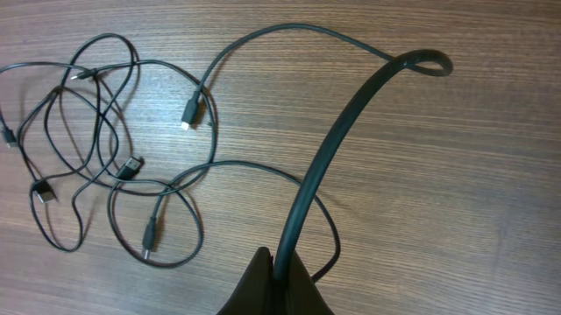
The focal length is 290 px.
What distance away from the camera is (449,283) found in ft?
0.844

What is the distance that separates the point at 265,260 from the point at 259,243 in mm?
224

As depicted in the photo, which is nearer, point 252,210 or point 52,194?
point 252,210

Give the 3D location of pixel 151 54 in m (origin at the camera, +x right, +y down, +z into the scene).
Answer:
(-0.137, -0.111, 0.305)

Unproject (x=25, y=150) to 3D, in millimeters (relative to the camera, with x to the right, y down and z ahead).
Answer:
(-318, -9, 355)

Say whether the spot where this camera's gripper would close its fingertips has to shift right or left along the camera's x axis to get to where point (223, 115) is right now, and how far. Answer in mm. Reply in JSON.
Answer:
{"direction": "left", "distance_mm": 56}

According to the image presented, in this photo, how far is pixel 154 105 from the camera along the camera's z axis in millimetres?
309

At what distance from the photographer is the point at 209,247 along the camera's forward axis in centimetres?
30.9

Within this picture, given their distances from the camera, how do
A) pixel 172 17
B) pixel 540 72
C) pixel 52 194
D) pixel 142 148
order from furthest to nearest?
pixel 52 194
pixel 142 148
pixel 172 17
pixel 540 72

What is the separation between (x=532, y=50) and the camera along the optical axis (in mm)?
228

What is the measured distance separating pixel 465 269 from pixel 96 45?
44.3cm

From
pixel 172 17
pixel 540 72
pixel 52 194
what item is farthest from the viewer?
pixel 52 194

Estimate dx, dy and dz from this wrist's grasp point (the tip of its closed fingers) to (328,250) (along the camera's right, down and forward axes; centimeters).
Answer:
(5.0, 5.8, 18.5)

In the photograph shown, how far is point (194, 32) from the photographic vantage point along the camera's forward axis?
0.958 feet

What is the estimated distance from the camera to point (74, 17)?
1.058 feet

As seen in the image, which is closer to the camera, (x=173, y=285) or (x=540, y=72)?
(x=540, y=72)

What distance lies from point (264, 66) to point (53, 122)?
272 mm

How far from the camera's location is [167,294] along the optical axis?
1.070 ft

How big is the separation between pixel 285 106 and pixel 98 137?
22.4cm

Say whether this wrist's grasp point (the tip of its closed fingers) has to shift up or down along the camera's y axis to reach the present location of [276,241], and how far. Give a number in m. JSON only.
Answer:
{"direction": "down", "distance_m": 0.052}

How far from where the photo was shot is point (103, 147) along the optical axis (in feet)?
1.079

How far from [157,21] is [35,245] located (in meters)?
0.326

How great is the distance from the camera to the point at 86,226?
1.129 feet

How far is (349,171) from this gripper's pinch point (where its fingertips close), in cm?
18.8

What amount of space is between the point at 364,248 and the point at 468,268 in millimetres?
91

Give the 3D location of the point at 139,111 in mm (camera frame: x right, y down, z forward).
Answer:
(-153, -50, 314)
